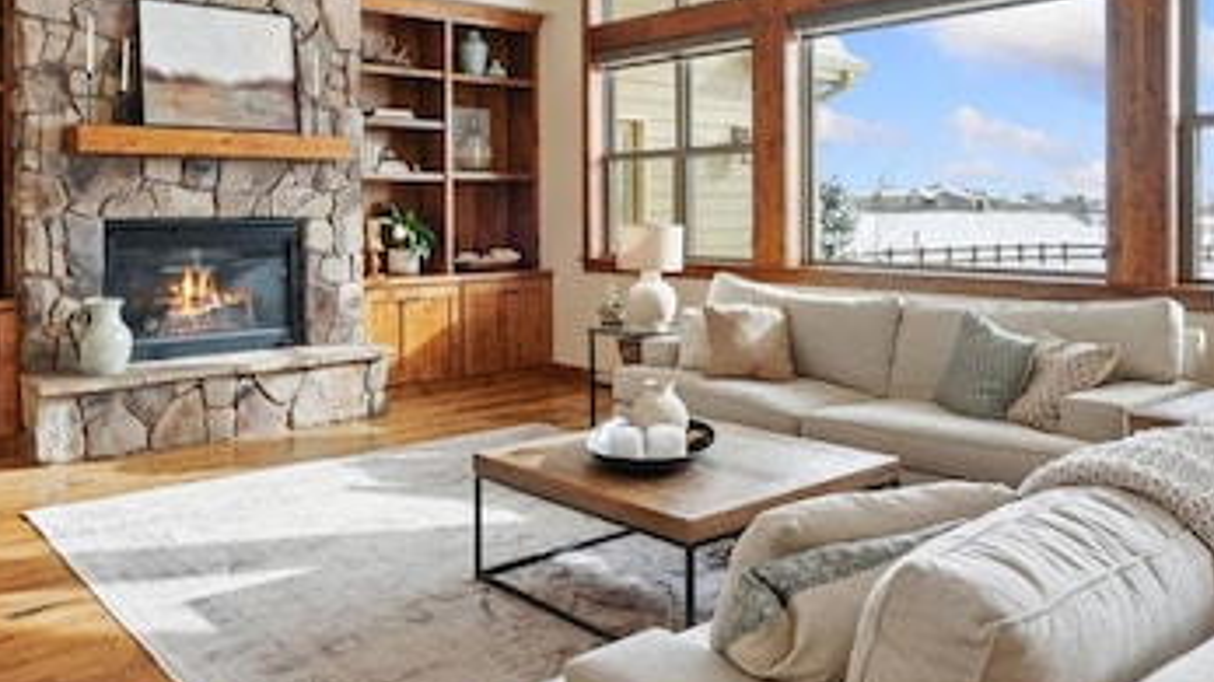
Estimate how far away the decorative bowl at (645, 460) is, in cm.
317.4
